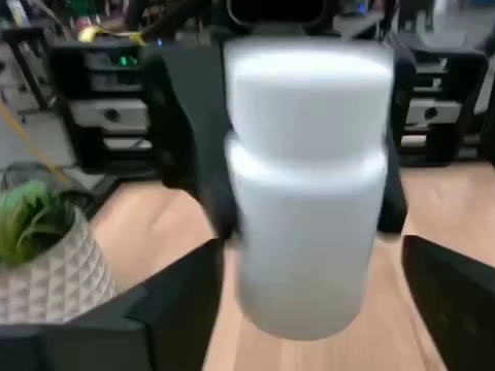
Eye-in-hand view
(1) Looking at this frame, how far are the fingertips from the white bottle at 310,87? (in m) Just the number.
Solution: 0.064
